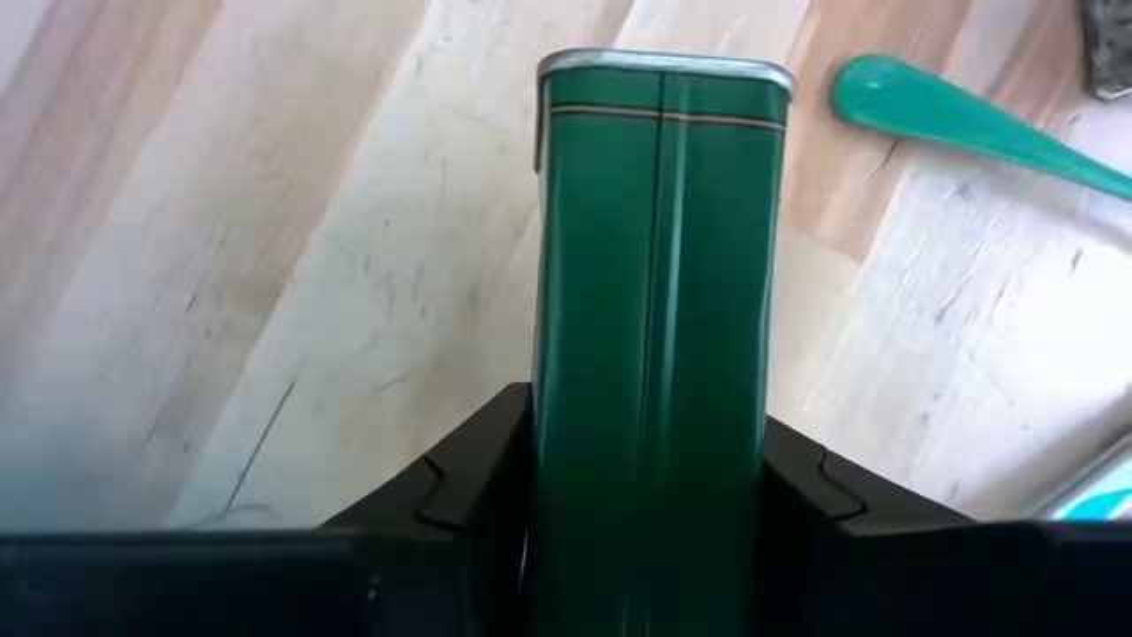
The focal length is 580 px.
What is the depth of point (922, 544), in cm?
4.5
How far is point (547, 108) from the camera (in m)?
0.070
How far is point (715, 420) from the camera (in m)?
0.071
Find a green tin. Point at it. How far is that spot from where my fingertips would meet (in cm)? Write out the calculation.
Where the fingertips would meet: pixel (619, 415), depth ≈ 10.9 cm
Green tin: pixel (662, 124), depth ≈ 6.8 cm
Ahead = object depth − fingertip depth = 6.8 − 10.9 = -4.1 cm
Right of the fingertips ≈ 0.1 cm
Down from the fingertips ≈ -4.1 cm
Straight-line distance = √(ahead² + right² + down²) = √((-4.1)² + 0.1² + (-4.1)²) = 5.8 cm
